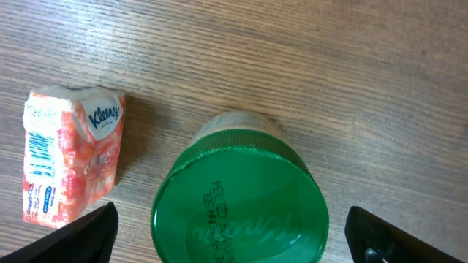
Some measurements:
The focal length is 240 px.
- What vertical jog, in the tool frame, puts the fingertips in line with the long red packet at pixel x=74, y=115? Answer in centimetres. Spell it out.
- up by three centimetres
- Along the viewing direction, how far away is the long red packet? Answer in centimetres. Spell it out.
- eleven centimetres
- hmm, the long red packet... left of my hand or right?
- left
